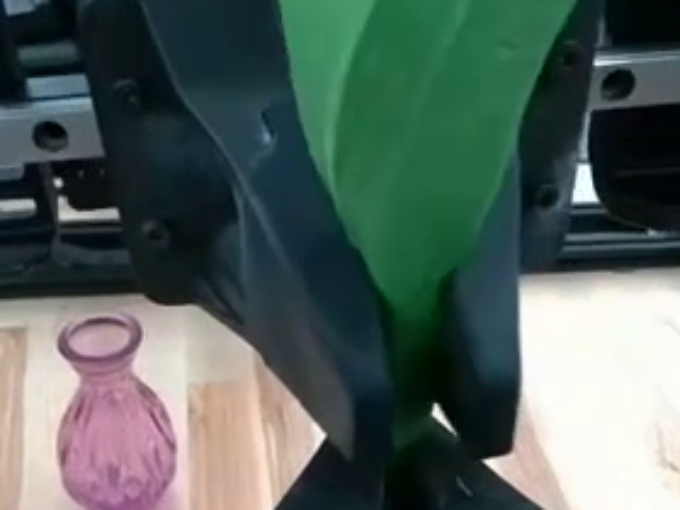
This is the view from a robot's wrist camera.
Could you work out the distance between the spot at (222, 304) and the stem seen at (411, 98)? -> Around 0.071 m
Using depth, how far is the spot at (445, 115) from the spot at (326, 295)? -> Around 0.022 m
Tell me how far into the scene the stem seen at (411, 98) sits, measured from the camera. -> Around 0.076 m
